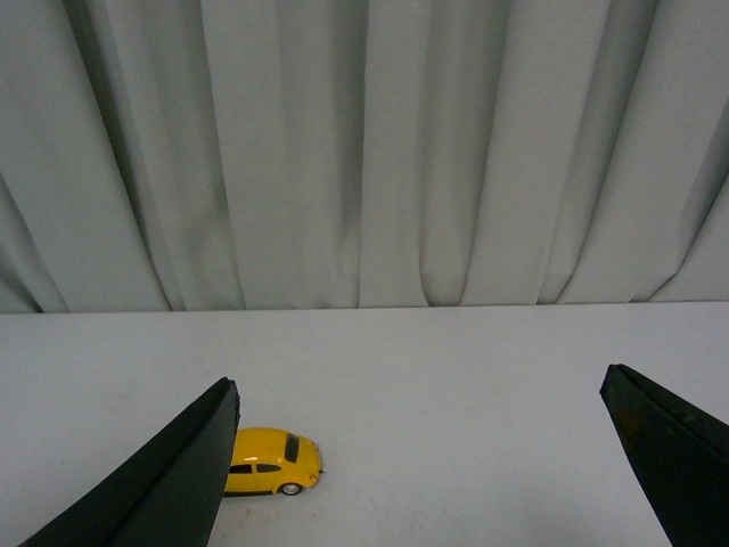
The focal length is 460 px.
Input: In the photo, does the toy at pixel <275, 460> appear to the left of the hand? (yes/no)
Output: Yes
Input: How far must you still advance to be level with the toy at pixel <275, 460>, in inches? Roughly is fine.
Output: 6 inches
Input: Give the up/down error between the gripper's forward axis and the toy at pixel <275, 460>, measured in the wrist camera view. (Unit: inches) Roughly is fine.
Output: Down 9 inches
